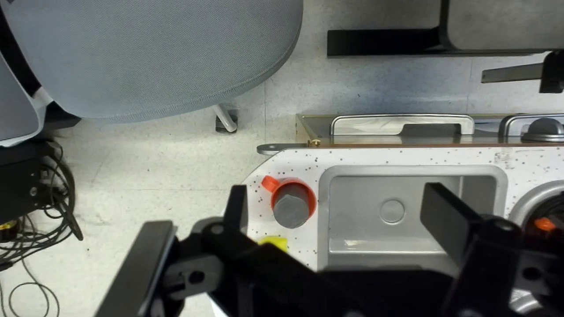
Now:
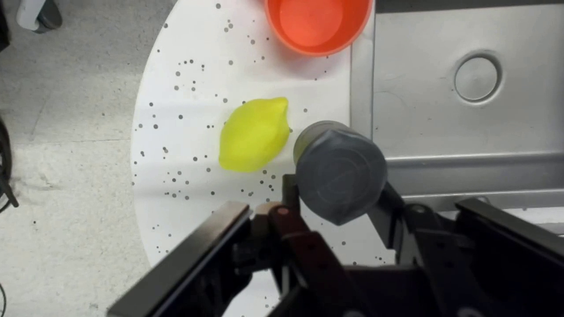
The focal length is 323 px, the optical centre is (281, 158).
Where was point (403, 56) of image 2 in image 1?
[351, 198]
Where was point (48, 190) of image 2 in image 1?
[101, 225]
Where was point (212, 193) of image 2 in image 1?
hidden
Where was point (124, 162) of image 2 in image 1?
[161, 207]
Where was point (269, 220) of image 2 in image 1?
on the gripper
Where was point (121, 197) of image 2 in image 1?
hidden
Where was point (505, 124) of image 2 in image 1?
[407, 235]
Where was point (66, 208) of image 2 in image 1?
[113, 240]
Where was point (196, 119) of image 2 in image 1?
hidden
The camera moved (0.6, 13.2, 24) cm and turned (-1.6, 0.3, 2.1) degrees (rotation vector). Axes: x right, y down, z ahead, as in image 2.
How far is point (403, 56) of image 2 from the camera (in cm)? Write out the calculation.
In image 1: (351, 198)
Lens distortion: small
Without the rotation = (351, 198) rotated by (1.6, -0.3, -2.1) degrees = (350, 186)
Shift in y = 186 − 56 = 130 px
Pixels from centre = 186 − 158 = 28 px
Depth = (focal length × move down − pixels from centre × move ahead) / shift = (323 × 13.2 − 28 × 24) / 130 = (4263.6 − 672) / 130 = 3591.6 / 130 = 27.6 cm
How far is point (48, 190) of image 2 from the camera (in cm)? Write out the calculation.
In image 1: (101, 225)
Lens distortion: small
Without the rotation = (101, 225) rotated by (1.6, -0.3, -2.1) degrees = (102, 222)
Shift in x = 102 − 48 = 54 px
Pixels from centre = 102 − 281 = -179 px
Depth = (focal length × move right − pixels from centre × move ahead) / shift = (323 × 0.6 − (-179) × 24) / 54 = (193.8 − (-4296)) / 54 = 4489.8 / 54 = 83.1 cm
